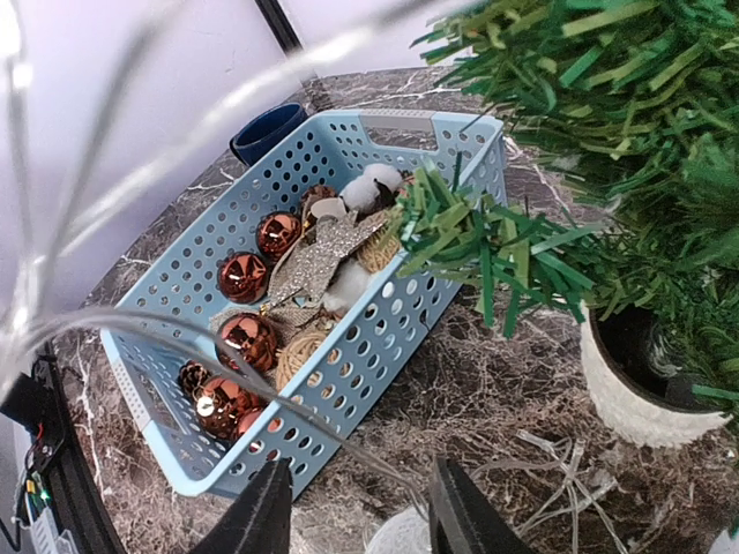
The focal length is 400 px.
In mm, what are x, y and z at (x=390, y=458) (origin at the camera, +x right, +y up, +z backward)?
(19, -106, -216)

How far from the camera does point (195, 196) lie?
58.1 cm

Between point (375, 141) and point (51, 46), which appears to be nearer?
point (375, 141)

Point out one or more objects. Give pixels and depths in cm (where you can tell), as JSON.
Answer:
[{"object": "blue basket", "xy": [381, 328], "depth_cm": 21.3}, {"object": "thin wire", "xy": [298, 409]}, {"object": "round white pot", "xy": [629, 398]}, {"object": "dark blue cup", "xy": [262, 130]}]

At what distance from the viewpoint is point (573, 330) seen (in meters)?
0.219

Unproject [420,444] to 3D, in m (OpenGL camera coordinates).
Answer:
(0.036, -0.097, -0.214)

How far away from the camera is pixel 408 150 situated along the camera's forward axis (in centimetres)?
32.4

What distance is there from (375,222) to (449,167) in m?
0.093

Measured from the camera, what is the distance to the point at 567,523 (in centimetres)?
15.3

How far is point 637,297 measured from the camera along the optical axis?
9.9 cm

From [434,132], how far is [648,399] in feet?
0.779

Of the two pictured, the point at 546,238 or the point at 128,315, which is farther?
the point at 128,315

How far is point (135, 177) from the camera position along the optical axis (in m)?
0.601

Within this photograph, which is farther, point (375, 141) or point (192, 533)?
point (375, 141)

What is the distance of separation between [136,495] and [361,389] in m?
0.225

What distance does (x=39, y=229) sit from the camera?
1.623 feet

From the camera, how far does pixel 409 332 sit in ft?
0.790

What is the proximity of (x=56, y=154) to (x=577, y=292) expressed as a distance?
70.1 cm
